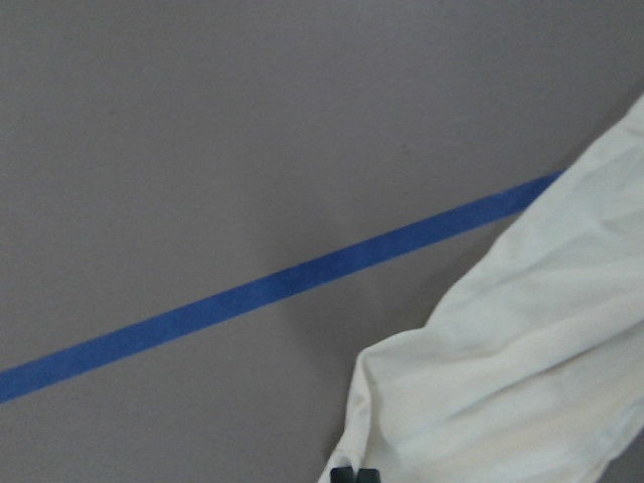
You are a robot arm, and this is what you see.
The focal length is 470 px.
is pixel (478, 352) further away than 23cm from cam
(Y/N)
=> N
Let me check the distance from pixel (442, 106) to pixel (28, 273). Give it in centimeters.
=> 16.3cm
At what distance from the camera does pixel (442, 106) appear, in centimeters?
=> 18.2cm
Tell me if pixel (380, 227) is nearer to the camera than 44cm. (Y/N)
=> Y
